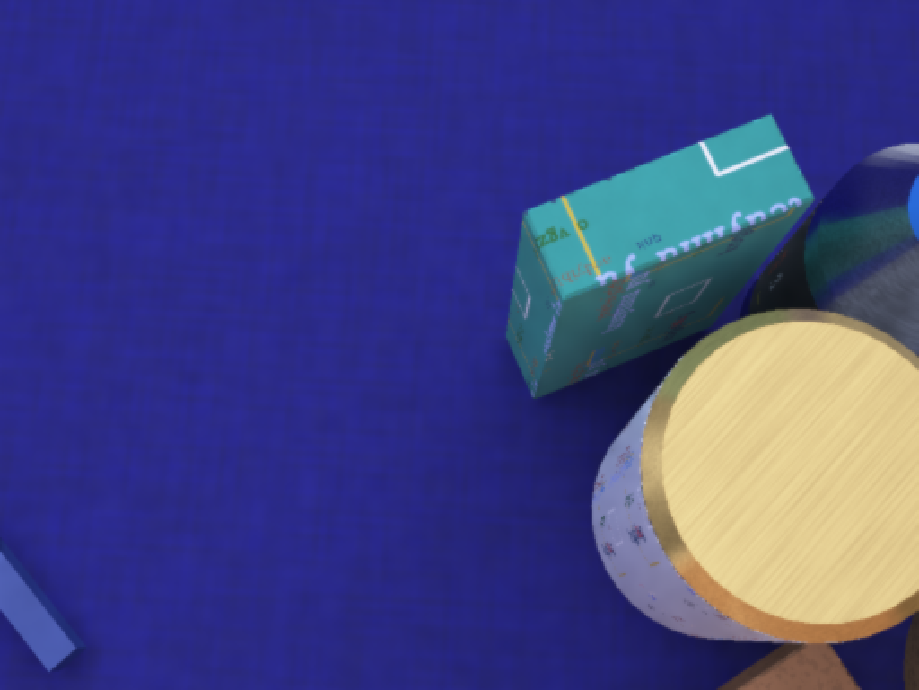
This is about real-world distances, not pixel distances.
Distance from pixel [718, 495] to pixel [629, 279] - 5 cm
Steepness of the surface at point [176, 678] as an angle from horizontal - 0°
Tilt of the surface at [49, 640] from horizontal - 0°
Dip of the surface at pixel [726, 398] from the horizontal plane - 0°
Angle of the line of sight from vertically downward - 14°
